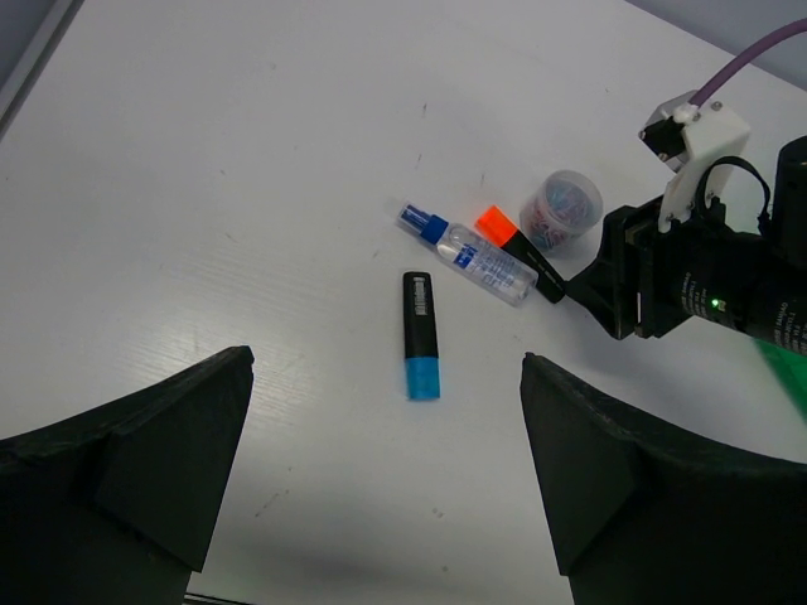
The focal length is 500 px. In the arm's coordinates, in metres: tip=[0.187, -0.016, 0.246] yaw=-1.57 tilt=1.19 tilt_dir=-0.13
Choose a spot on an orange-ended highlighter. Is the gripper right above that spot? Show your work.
Orange-ended highlighter: pixel (494, 226)
Where the gripper would land: (301, 415)
Error right in the image ~ 0.156 m
Error up in the image ~ 0.168 m
Image right, in the arm's axes = (cos(yaw), sin(yaw)) = (cos(-1.57), sin(-1.57)) = (0.001, -1.000)
Image up, in the arm's axes = (-sin(yaw), cos(yaw)) = (1.000, 0.001)
Move = error right * image right + error up * image up = 0.156 * (0.001, -1.000) + 0.168 * (1.000, 0.001) = (0.168, -0.156) m
Goal = tip + move = (0.187, -0.016) + (0.168, -0.156) = (0.355, -0.172) m
Distance to move = sqrt(0.168**2 + (-0.156)**2) = 0.229 m
Lined up (within 0.02 m)? 0.229 >= 0.02, so no
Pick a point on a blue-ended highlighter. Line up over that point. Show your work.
Blue-ended highlighter: pixel (421, 356)
Where the gripper would land: (301, 415)
Error right in the image ~ 0.088 m
Error up in the image ~ 0.048 m
Image right, in the arm's axes = (cos(yaw), sin(yaw)) = (cos(-1.57), sin(-1.57)) = (0.001, -1.000)
Image up, in the arm's axes = (-sin(yaw), cos(yaw)) = (1.000, 0.001)
Move = error right * image right + error up * image up = 0.088 * (0.001, -1.000) + 0.048 * (1.000, 0.001) = (0.048, -0.088) m
Goal = tip + move = (0.187, -0.016) + (0.048, -0.088) = (0.235, -0.104) m
Distance to move = sqrt(0.048**2 + (-0.088)**2) = 0.100 m
Lined up before the move (within 0.02 m)? 0.100 >= 0.02, so no
